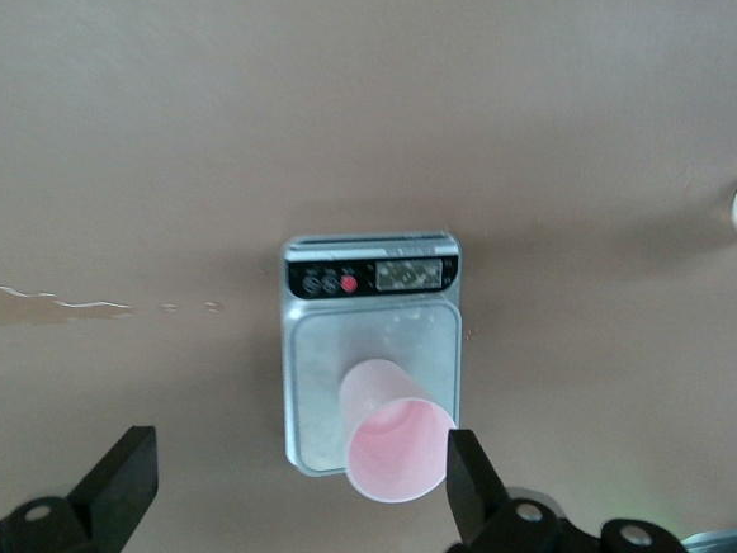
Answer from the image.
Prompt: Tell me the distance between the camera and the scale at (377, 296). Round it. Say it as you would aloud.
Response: forty centimetres

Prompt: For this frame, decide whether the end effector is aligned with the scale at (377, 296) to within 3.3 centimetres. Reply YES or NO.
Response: NO

